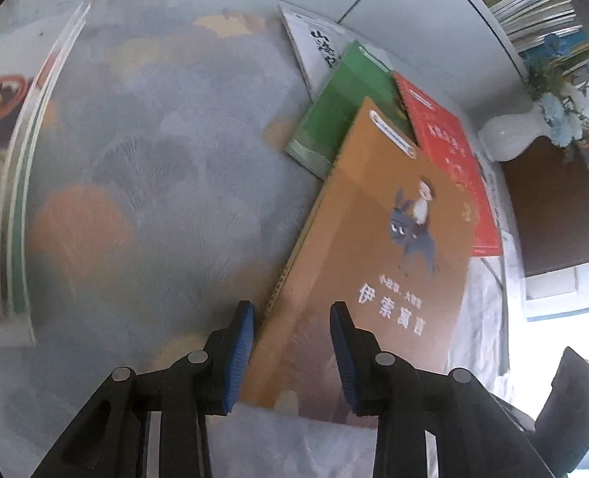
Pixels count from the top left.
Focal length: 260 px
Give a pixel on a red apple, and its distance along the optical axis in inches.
not in frame

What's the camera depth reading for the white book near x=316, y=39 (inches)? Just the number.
8

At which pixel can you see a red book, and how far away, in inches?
x=448, y=145, 10 inches

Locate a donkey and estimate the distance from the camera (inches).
x=419, y=245, 7 inches

